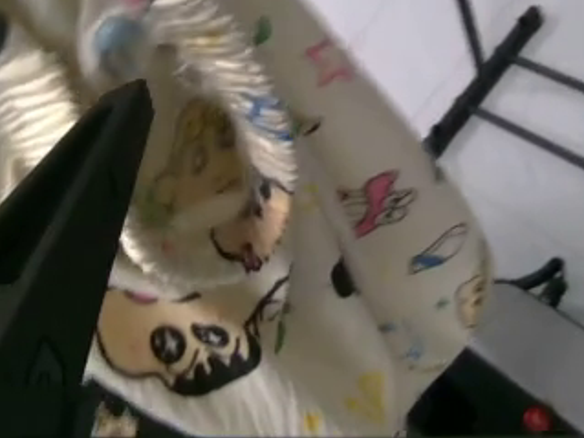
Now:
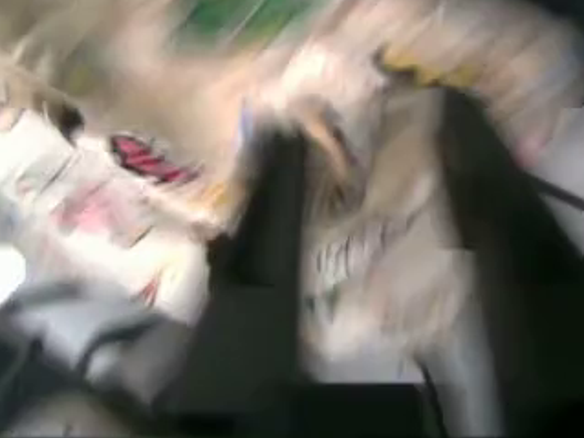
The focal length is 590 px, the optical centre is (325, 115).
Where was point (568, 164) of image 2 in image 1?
out of view
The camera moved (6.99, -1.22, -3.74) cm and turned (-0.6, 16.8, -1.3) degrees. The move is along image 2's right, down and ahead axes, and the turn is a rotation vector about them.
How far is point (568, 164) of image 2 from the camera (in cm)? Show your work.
Same point in image 1: out of view, so can't triangulate
Depth by eye ~ 115.8 cm
